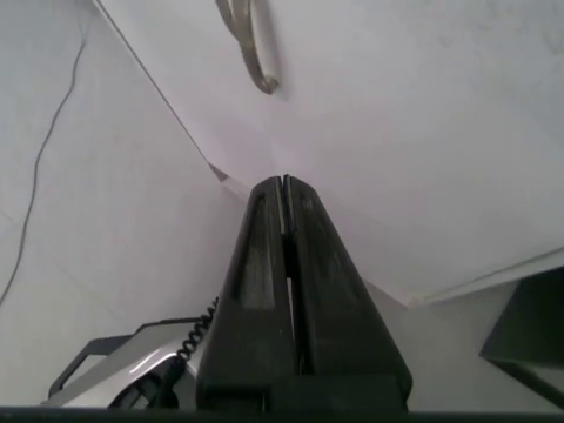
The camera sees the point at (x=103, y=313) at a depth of 0.91 m.
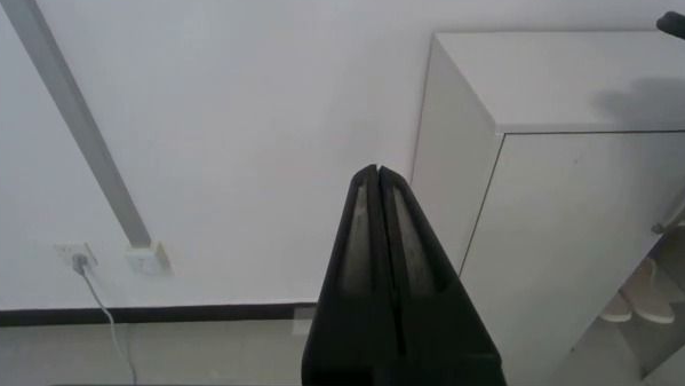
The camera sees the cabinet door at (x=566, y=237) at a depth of 0.41 m.
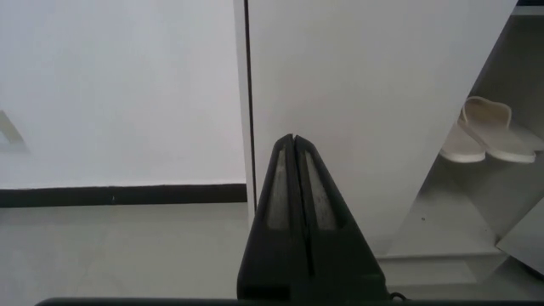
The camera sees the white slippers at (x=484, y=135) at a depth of 0.43 m.
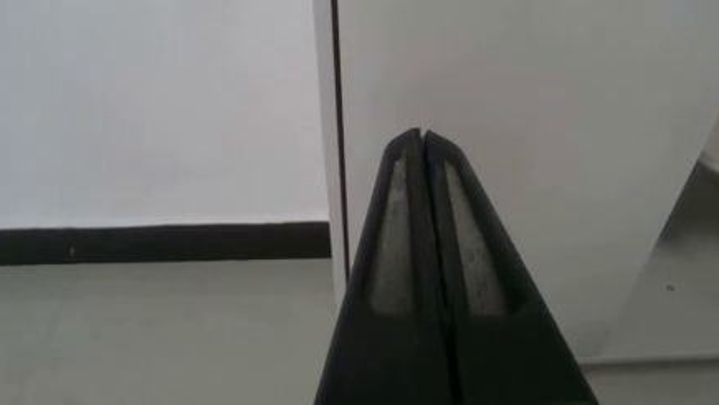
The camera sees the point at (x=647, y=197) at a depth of 0.36 m.
